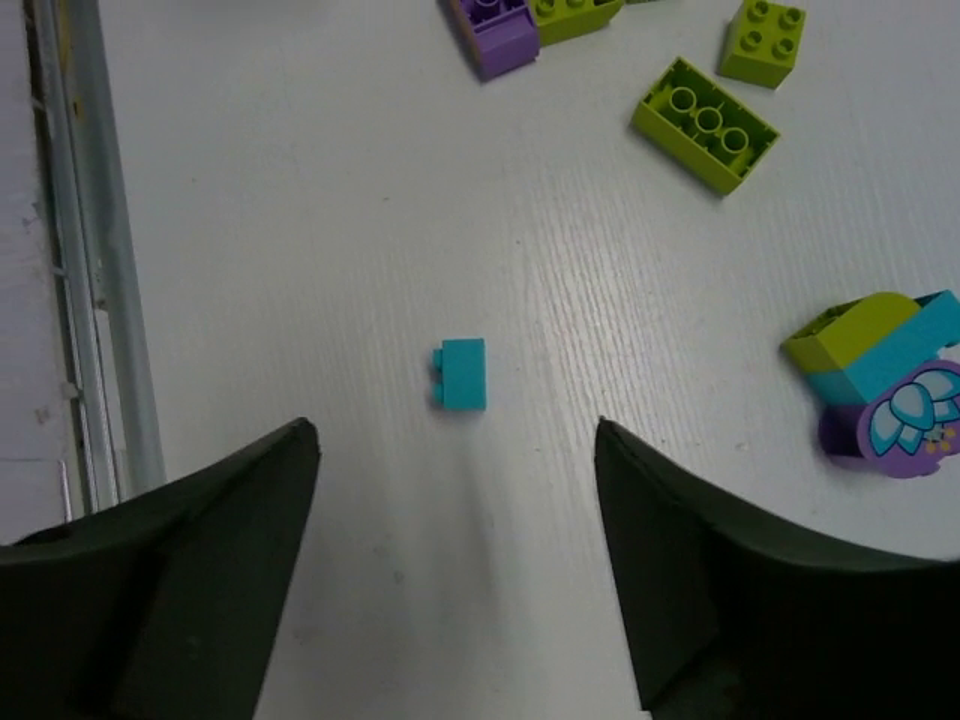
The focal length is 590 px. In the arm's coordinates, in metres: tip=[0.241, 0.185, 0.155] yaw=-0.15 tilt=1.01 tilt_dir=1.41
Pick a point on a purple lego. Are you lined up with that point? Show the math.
Purple lego: pixel (897, 435)
Spot straight below the gripper: (463, 438)
Offset right in the image ≈ 0.195 m
Offset up in the image ≈ 0.002 m
Image right, in the arm's axes = (cos(yaw), sin(yaw)) = (cos(-0.15), sin(-0.15)) = (0.989, -0.149)
Image up, in the arm's axes = (-sin(yaw), cos(yaw)) = (0.149, 0.989)
Move = offset right × image right + offset up × image up = 0.195 × (0.989, -0.149) + 0.002 × (0.149, 0.989) = (0.193, -0.027) m
Goal = tip + move = (0.241, 0.185) + (0.193, -0.027) = (0.434, 0.158) m
Length of the move = √(0.193² + (-0.027)²) = 0.195 m
Lined up (within 0.02 m)? 0.195 ≥ 0.02, so no
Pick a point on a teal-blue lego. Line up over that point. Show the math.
Teal-blue lego: pixel (458, 360)
Spot straight below the gripper: (463, 438)
Offset right in the image ≈ -0.002 m
Offset up in the image ≈ 0.034 m
Image right, in the arm's axes = (cos(yaw), sin(yaw)) = (cos(-0.15), sin(-0.15)) = (0.989, -0.149)
Image up, in the arm's axes = (-sin(yaw), cos(yaw)) = (0.149, 0.989)
Move = offset right × image right + offset up × image up = -0.002 × (0.989, -0.149) + 0.034 × (0.149, 0.989) = (0.003, 0.034) m
Goal = tip + move = (0.241, 0.185) + (0.003, 0.034) = (0.244, 0.219) m
Length of the move = √(0.003² + 0.034²) = 0.034 m
Lined up before moving (within 0.02 m)? 0.034 ≥ 0.02, so no
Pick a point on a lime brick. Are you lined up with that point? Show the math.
Lime brick: pixel (765, 33)
Spot straight below the gripper: (463, 438)
Offset right in the image ≈ 0.150 m
Offset up in the image ≈ 0.202 m
Image right, in the arm's axes = (cos(yaw), sin(yaw)) = (cos(-0.15), sin(-0.15)) = (0.989, -0.149)
Image up, in the arm's axes = (-sin(yaw), cos(yaw)) = (0.149, 0.989)
Move = offset right × image right + offset up × image up = 0.150 × (0.989, -0.149) + 0.202 × (0.149, 0.989) = (0.178, 0.177) m
Goal = tip + move = (0.241, 0.185) + (0.178, 0.177) = (0.419, 0.362) m
Length of the move = √(0.178² + 0.177²) = 0.251 m
Lined up (within 0.02 m)? 0.251 ≥ 0.02, so no
